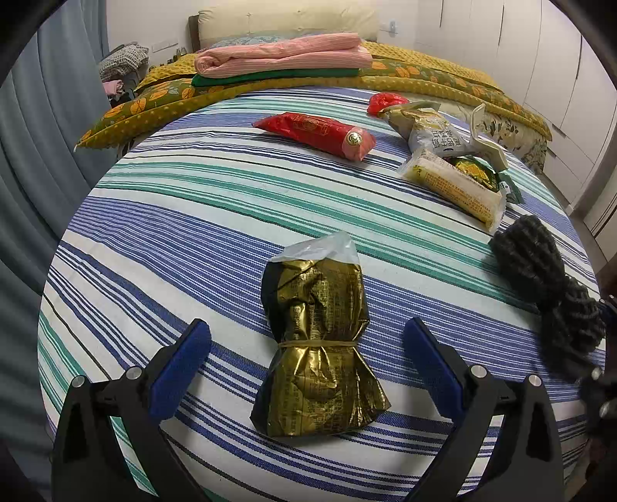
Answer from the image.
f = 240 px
Q1. Which is nearer in depth, the spot at (343, 418) or the spot at (333, 58)?
A1. the spot at (343, 418)

Q2. From the camera's point of view, is the spot at (173, 172) more than 10 centimeters away?
A2. yes

Q3. Please identify which of the spot at (253, 432) and the spot at (188, 257) is nearest the camera.
A3. the spot at (253, 432)

Q4. Estimate the camera's range to the spot at (142, 336). Roughly is fine.
A4. 11 centimeters

Q5. What's the camera depth reading for the spot at (156, 365)? Roughly is fine.
A5. 7 centimeters

